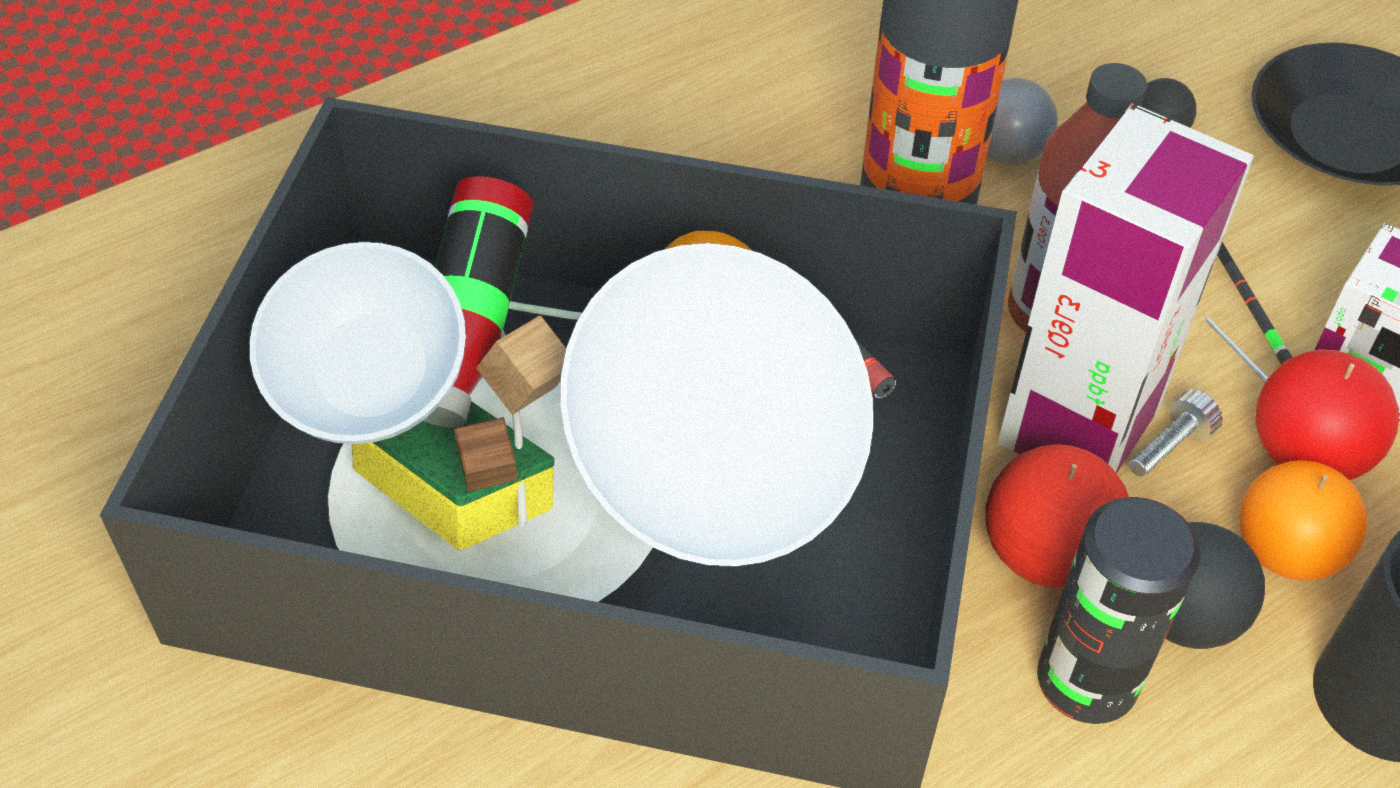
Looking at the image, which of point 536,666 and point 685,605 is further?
point 685,605

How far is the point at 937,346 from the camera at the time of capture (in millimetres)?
1003

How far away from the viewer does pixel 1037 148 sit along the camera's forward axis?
42.45 inches

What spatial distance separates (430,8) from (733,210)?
4.637 ft

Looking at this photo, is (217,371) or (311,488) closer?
(217,371)

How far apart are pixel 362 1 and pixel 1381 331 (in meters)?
1.636

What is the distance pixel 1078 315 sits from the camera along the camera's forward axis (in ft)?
2.804

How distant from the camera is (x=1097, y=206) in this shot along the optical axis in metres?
0.798

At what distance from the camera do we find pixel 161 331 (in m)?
1.008

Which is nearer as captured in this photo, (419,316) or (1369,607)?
(1369,607)

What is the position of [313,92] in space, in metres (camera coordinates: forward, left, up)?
(2.139, 0.497, 0.387)

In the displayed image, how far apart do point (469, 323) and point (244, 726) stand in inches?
9.29

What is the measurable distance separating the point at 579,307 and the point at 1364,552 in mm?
474

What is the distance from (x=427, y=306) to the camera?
876 millimetres

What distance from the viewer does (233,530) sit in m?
0.776

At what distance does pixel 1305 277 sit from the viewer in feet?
3.443

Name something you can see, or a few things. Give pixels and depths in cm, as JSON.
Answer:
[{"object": "cube", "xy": [524, 365], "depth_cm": 86.0}, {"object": "bolt", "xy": [1187, 423], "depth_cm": 95.1}]

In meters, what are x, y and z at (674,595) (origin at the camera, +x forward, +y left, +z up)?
(0.894, 0.014, -0.108)
